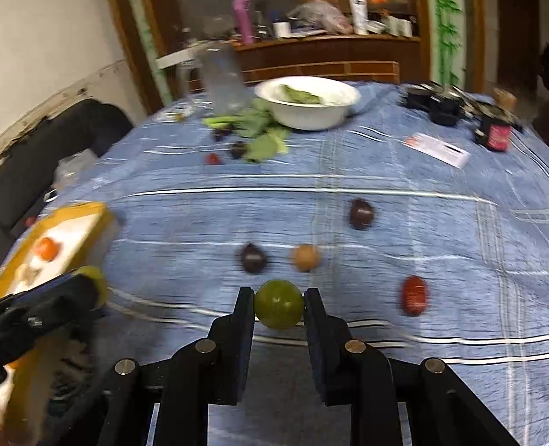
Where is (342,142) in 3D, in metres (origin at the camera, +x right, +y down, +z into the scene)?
(0.091, -0.108, 0.338)

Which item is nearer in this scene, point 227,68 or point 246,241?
point 246,241

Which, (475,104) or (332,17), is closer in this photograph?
(475,104)

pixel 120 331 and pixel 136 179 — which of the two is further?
pixel 136 179

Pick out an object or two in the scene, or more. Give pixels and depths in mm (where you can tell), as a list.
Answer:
- tabletop (475, 239): 186 mm
- white bowl (308, 102)

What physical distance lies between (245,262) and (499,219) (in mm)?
236

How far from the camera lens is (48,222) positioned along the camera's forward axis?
0.30 m

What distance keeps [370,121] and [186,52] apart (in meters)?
1.03

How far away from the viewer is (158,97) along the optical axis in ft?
4.64

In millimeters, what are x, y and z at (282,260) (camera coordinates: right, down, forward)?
(6, 31, 217)

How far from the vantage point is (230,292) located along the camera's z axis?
0.665ft

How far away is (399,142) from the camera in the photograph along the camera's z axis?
0.32 meters

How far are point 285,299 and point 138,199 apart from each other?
282 millimetres

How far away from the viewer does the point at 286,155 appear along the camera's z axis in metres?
0.33

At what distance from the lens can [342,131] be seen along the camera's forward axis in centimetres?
36.2

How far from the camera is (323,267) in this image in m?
0.20

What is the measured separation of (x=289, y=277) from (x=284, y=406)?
99 mm

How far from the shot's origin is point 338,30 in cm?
80.6
